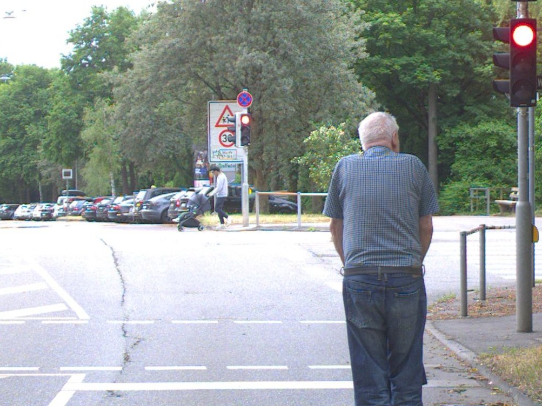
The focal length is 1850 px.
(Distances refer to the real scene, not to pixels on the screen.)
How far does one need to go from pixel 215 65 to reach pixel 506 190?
12158 millimetres

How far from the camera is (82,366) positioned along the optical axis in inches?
621

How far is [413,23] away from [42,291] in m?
42.9

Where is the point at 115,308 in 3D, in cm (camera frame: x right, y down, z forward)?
(-185, 125, 2220)

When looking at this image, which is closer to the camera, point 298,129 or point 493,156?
point 298,129

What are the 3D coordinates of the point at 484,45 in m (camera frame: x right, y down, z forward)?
(7.76, -5.71, 67.10)

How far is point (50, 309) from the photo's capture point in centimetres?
2224

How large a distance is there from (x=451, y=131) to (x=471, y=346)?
51698 millimetres

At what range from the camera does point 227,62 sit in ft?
191

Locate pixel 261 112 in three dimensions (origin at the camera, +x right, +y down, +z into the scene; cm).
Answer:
(-29, -289, 5928)

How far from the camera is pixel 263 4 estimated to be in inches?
2307

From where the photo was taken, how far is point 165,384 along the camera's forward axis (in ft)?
47.9

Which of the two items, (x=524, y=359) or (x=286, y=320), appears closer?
(x=524, y=359)

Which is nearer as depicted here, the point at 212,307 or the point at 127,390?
the point at 127,390

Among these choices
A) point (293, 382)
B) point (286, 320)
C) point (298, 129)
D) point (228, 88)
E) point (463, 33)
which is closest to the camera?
point (293, 382)

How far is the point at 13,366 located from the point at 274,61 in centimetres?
4086

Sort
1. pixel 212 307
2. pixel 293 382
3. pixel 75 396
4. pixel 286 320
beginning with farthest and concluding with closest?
pixel 212 307
pixel 286 320
pixel 293 382
pixel 75 396

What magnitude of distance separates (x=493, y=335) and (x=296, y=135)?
132 feet

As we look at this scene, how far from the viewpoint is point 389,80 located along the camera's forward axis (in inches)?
2644

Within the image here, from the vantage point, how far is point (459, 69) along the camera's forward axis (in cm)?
6677

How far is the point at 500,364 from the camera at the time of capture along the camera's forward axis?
15.4 meters

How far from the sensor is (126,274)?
2788 cm

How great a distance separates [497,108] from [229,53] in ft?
42.5
